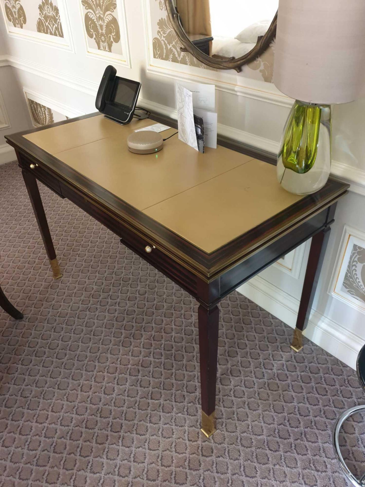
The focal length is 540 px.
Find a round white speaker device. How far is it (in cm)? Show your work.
Location: (145, 142)
Endpoints: (127, 142), (163, 141)
Size in pixels = sqrt((163 - 127)^2 + (142 - 141)^2) = 36 px
True size ≈ 11.8 cm
Depth = focal length * true size / size in pixels = 540 * 11.8 / 36 = 177.0 cm
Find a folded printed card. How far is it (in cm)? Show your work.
Location: (186, 117)
Endpoints: (180, 85), (193, 148)
Size in pixels = sqrt((193 - 180)^2 + (148 - 85)^2) = 64 px
True size ≈ 20.9 cm
Depth = focal length * true size / size in pixels = 540 * 20.9 / 64 = 176.3 cm
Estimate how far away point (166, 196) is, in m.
1.55
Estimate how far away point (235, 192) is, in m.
1.55
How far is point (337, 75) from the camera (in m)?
1.27
